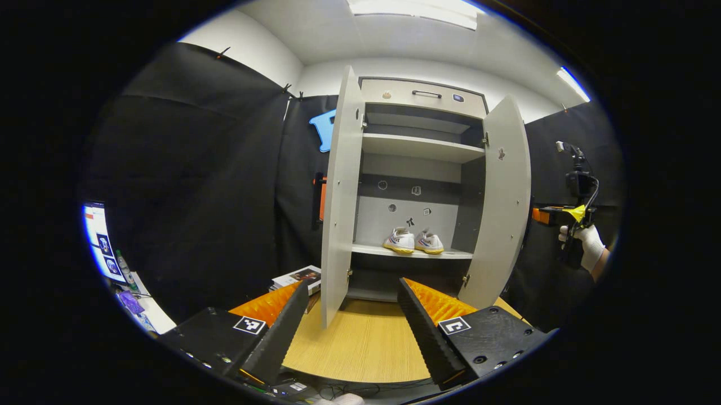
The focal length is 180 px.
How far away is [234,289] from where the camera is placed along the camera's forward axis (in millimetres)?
723

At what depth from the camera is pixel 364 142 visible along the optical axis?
24.54 inches

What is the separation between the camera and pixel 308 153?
3.553 feet

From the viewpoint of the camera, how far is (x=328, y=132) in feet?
3.542

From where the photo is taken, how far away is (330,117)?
3.494 ft

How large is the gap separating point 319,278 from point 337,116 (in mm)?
782

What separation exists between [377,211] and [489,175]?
1.662ft

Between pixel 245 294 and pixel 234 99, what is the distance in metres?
1.248

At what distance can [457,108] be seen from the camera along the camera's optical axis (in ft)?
1.754

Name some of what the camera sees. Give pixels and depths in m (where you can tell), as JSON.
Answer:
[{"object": "cabinet", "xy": [419, 146], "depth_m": 0.594}, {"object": "light wood-grain bench", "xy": [366, 343]}]

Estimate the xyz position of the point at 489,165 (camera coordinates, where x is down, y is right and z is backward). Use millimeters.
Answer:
(-157, 455, -499)

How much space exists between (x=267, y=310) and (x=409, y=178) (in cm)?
78.4

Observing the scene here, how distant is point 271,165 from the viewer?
989 mm

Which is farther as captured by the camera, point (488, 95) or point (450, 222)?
point (488, 95)

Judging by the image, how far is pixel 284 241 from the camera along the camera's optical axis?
107.4cm

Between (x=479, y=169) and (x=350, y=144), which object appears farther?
(x=479, y=169)

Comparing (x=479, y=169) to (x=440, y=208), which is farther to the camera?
(x=440, y=208)

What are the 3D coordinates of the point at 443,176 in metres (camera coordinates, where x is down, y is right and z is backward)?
(-0.152, 0.392, -0.768)
